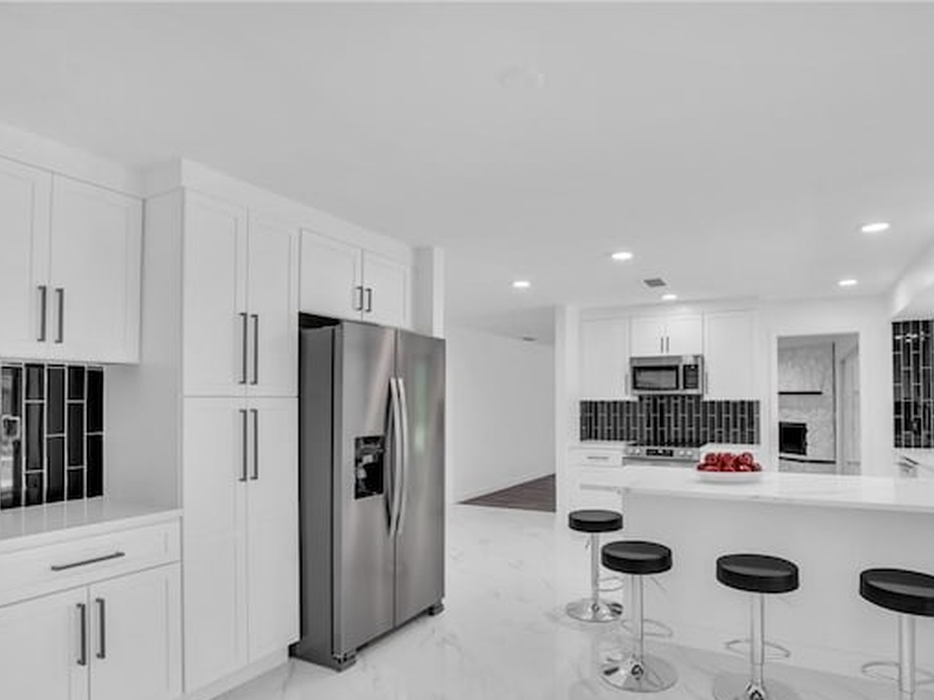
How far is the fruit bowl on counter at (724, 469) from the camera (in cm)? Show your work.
Endpoints: (695, 467), (762, 467)
True span ≈ 37.3 cm
Apparent span = 762 - 695 = 67 px
Focal length ≈ 590 px
Distance = focal length * true span / apparent span = 590 * 37.3 / 67 = 328.5 cm
